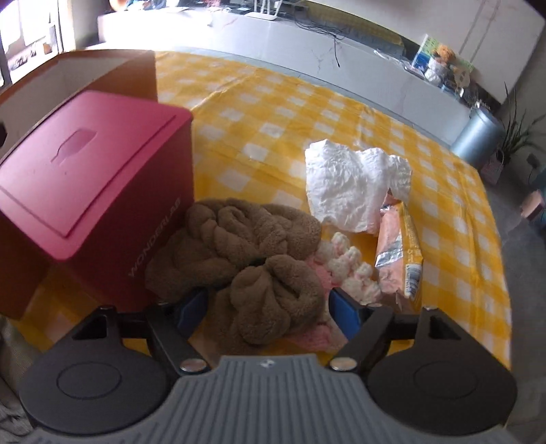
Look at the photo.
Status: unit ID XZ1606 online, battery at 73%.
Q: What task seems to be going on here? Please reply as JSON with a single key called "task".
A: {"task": "reaching for or picking up a brown plush toy from a table"}
Q: Is the spot @ (399, 253) at less than 30 cm from the camera?
A: yes
Q: What's the distance to pixel (437, 269) from the camera position?
A: around 25.2 cm
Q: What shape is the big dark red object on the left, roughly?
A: Rectangular, like a box
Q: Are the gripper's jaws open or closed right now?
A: Open
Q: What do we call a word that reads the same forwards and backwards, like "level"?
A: A word that reads the same in both directions is called a palindrome.
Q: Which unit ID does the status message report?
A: The unit ID reported is XZ1606.
